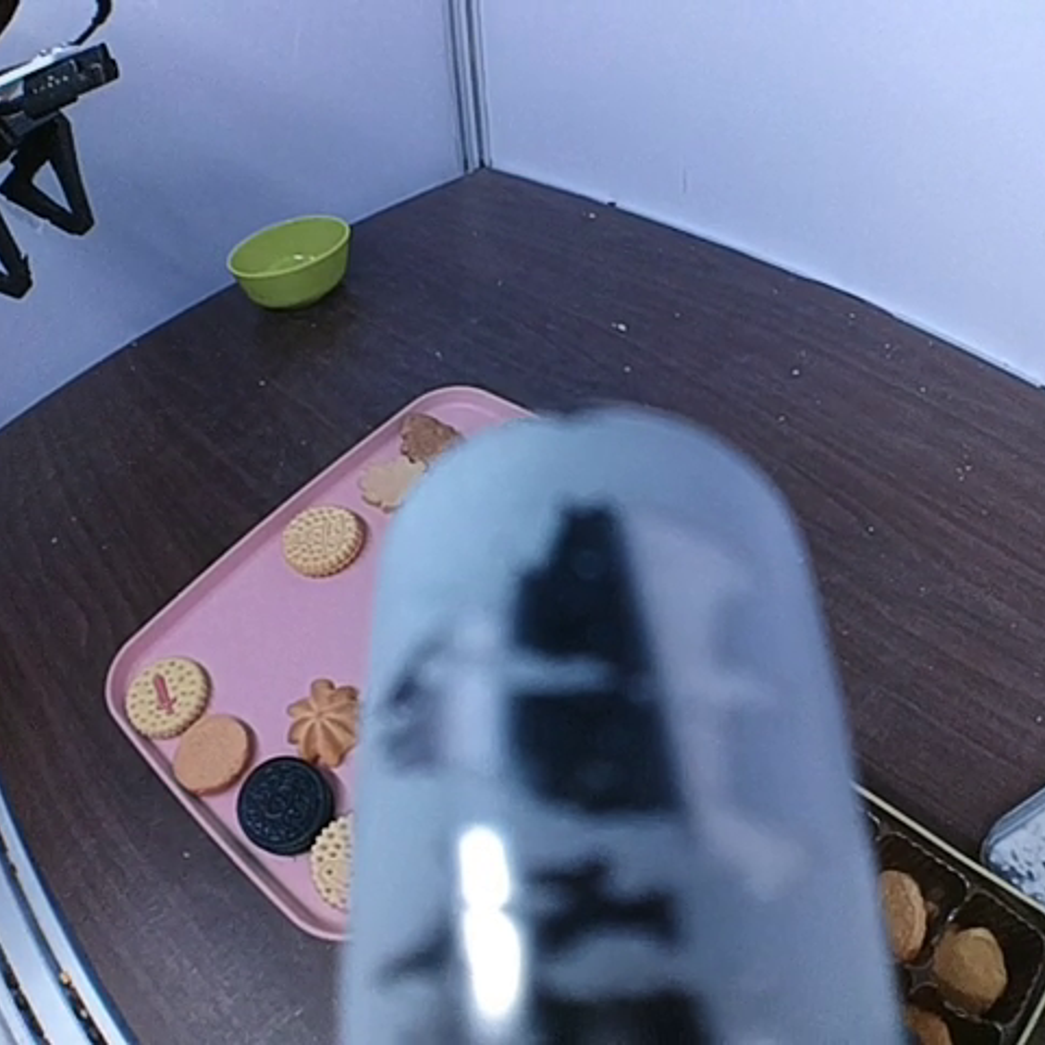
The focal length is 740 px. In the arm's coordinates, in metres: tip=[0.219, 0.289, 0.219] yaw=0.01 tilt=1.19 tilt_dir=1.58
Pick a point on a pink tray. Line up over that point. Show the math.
Pink tray: at (271, 630)
Spot straight below the gripper: (636, 1031)
Error right in the image: about -0.194 m
Error up in the image: about 0.186 m
Image right, in the arm's axes = (cos(yaw), sin(yaw)) = (cos(0.01), sin(0.01)) = (1.000, 0.010)
Image up, in the arm's axes = (-sin(yaw), cos(yaw)) = (-0.010, 1.000)
Move = error right * image right + error up * image up = -0.194 * (1.000, 0.010) + 0.186 * (-0.010, 1.000) = (-0.196, 0.184) m
New position = tip + move = (0.219, 0.289) + (-0.196, 0.184) = (0.023, 0.473) m
Distance to move = sqrt((-0.196)^2 + 0.184^2) = 0.269 m
Lined up before the move (within 0.02 m)? 0.269 >= 0.02, so no
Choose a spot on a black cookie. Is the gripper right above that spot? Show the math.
Black cookie: at (284, 795)
Spot straight below the gripper: (636, 1031)
Error right in the image: about -0.157 m
Error up in the image: about 0.091 m
Image right, in the arm's axes = (cos(yaw), sin(yaw)) = (cos(0.01), sin(0.01)) = (1.000, 0.010)
Image up, in the arm's axes = (-sin(yaw), cos(yaw)) = (-0.010, 1.000)
Move = error right * image right + error up * image up = -0.157 * (1.000, 0.010) + 0.091 * (-0.010, 1.000) = (-0.158, 0.089) m
New position = tip + move = (0.219, 0.289) + (-0.158, 0.089) = (0.061, 0.378) m
Distance to move = sqrt((-0.158)^2 + 0.089^2) = 0.181 m
Lined up (within 0.02 m)? 0.181 >= 0.02, so no
